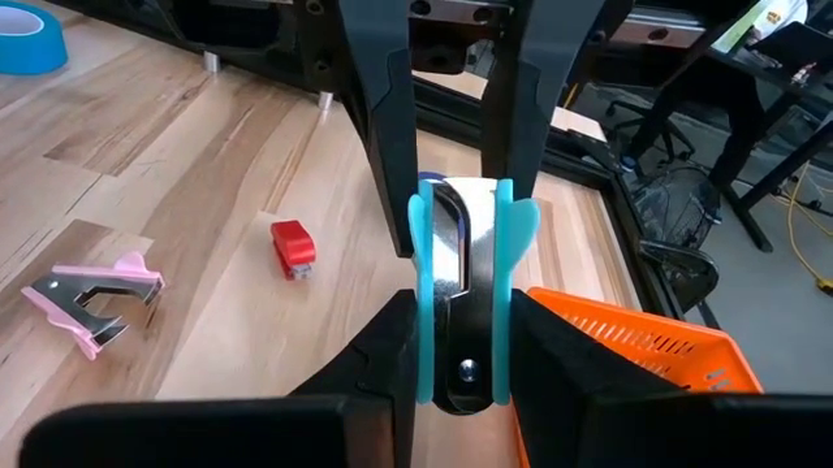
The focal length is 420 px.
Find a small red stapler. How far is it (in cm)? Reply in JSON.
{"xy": [292, 250], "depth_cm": 25.3}
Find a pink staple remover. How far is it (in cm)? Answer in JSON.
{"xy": [90, 302], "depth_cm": 20.7}
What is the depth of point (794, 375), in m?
1.79
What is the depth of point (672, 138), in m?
2.99
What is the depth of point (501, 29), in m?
0.13
